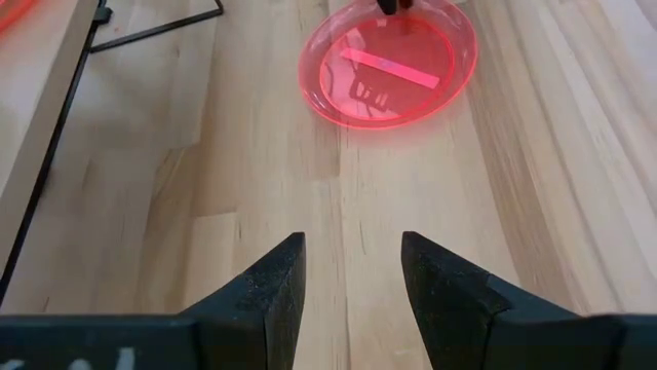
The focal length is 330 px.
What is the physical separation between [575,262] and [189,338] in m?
0.251

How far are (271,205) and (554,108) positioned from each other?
23.9cm

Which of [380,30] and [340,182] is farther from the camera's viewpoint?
[380,30]

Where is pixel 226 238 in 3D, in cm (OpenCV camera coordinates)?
(-8.5, 4.4, 28.2)

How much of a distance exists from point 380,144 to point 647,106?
0.633ft

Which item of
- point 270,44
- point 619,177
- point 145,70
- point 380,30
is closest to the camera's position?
point 619,177

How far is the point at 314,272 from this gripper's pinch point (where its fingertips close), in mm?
151

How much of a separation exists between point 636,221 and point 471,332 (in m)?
0.225

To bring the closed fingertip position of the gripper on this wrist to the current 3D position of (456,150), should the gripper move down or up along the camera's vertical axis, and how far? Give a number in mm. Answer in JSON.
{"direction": "up", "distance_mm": 47}

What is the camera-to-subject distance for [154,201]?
317 mm

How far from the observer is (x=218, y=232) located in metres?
0.286

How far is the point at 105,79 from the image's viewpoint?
1.361ft

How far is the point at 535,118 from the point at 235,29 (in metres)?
0.329

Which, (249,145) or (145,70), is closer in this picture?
(249,145)

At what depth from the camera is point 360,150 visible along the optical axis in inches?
11.11

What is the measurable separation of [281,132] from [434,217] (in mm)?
157

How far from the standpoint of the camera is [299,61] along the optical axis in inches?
13.46

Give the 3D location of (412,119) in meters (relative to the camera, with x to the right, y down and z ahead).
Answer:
(0.072, -0.057, 0.279)

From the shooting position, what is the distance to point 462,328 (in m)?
0.069

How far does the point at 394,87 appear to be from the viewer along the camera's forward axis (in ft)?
0.977

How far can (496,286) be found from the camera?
0.068 meters

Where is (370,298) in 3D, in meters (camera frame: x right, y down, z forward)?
(0.031, 0.079, 0.234)

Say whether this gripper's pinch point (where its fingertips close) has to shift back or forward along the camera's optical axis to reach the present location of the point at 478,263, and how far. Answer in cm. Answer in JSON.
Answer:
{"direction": "forward", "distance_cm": 11.6}

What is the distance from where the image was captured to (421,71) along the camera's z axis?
298 mm

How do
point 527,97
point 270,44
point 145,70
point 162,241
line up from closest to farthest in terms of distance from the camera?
point 527,97, point 162,241, point 270,44, point 145,70

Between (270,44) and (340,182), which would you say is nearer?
(340,182)

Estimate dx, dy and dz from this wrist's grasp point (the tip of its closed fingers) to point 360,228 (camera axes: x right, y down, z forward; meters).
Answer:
(0.016, 0.013, 0.146)
